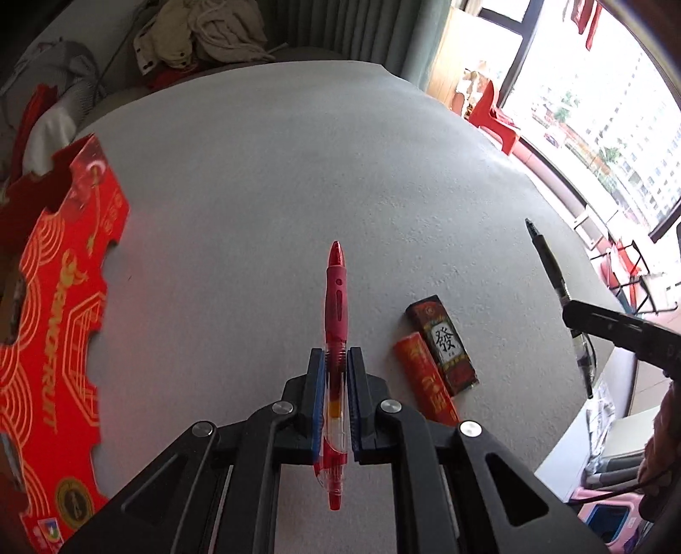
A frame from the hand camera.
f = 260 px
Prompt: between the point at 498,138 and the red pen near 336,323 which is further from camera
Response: point at 498,138

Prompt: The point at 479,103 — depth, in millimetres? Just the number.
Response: 1229

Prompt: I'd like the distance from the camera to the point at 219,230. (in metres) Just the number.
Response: 0.169

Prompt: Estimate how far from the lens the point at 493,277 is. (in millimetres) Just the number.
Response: 180

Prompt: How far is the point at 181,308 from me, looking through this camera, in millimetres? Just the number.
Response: 139

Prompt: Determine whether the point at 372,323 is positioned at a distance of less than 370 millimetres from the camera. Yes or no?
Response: yes

